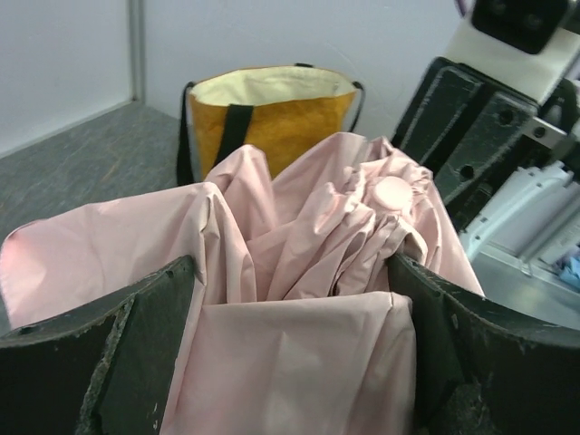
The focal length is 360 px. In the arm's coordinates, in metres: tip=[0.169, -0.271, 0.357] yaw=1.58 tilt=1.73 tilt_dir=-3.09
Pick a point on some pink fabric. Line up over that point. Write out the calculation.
Pink fabric: at (294, 360)
Where the gripper would land: (290, 265)
Error right in the image ≈ 0.002 m
Error up in the image ≈ -0.043 m
Image right, in the arm's axes = (cos(yaw), sin(yaw)) = (cos(1.58), sin(1.58)) = (-0.009, 1.000)
Image up, in the arm's axes = (-sin(yaw), cos(yaw)) = (-1.000, -0.009)
Move = error right × image right + error up × image up = 0.002 × (-0.009, 1.000) + (-0.043) × (-1.000, -0.009) = (0.043, 0.002) m
Target = tip + move = (0.169, -0.271) + (0.043, 0.002) = (0.212, -0.269) m
Length of the move = √(0.043² + 0.002²) = 0.043 m
Lined up to begin with (within 0.02 m)? 0.043 ≥ 0.02, so no
